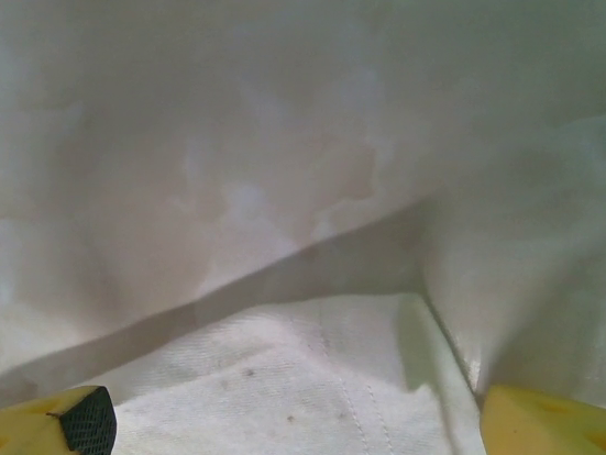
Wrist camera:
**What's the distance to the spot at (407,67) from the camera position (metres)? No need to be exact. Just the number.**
0.07

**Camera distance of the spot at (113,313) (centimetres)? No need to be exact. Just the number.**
10

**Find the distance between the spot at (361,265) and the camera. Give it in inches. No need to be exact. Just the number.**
3

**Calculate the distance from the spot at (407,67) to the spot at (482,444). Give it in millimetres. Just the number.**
83

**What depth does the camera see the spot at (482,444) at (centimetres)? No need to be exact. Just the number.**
10

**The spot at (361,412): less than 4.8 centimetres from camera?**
No

